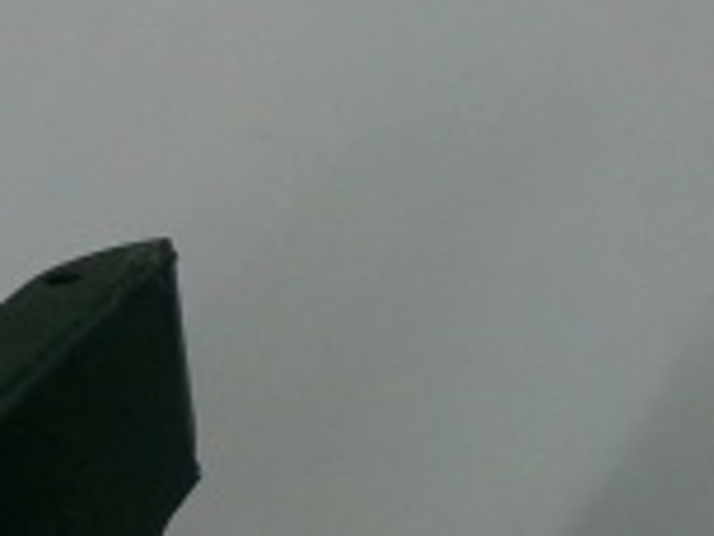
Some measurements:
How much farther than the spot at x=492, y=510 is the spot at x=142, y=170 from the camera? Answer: 5.7 cm
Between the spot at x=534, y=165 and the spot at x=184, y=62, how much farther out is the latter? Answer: 3.8 cm
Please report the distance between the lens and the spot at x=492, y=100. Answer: 21.1 cm
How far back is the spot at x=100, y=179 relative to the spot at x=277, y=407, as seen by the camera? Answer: 3.9 cm
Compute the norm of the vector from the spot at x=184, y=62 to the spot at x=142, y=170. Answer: 3.1 cm
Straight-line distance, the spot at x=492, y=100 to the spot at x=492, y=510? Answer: 8.8 cm
